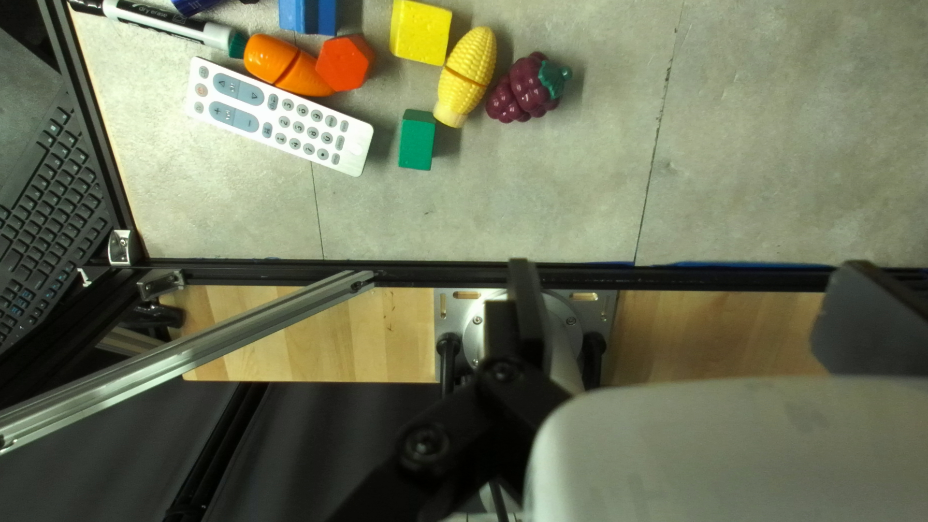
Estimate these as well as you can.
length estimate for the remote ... 6 inches.
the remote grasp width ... 2 inches.
